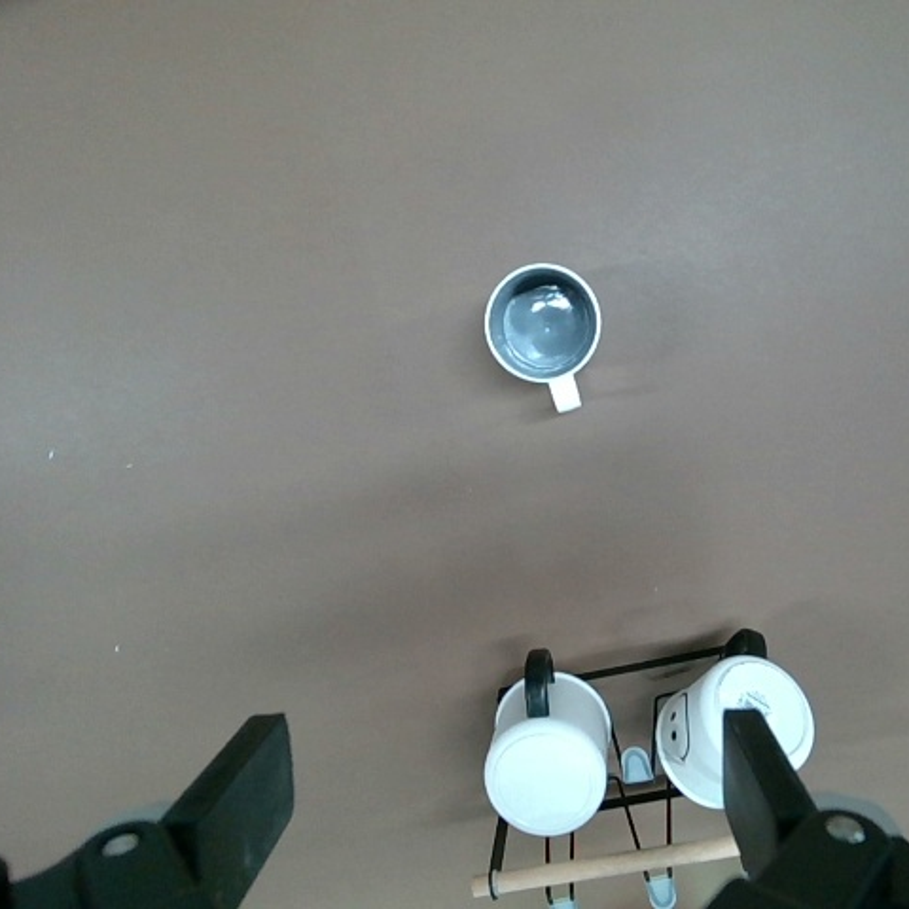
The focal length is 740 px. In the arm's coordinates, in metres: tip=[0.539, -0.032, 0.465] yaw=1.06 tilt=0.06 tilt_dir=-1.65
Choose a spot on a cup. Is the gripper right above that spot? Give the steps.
Cup: pixel (540, 317)
Spot straight below the gripper: (566, 450)
Gap right in the image ≈ -0.017 m
Gap up in the image ≈ 0.111 m
Image right, in the arm's axes = (cos(yaw), sin(yaw)) = (cos(1.06), sin(1.06)) = (0.489, 0.872)
Image up, in the arm's axes = (-sin(yaw), cos(yaw)) = (-0.872, 0.489)
Move = gap right * image right + gap up * image up = -0.017 * (0.489, 0.872) + 0.111 * (-0.872, 0.489) = (-0.105, 0.039) m
Target = tip + move = (0.539, -0.032) + (-0.105, 0.039) = (0.434, 0.007) m
Distance to move = sqrt((-0.105)^2 + 0.039^2) = 0.112 m
Lined up (within 0.02 m)? 0.112 >= 0.02, so no
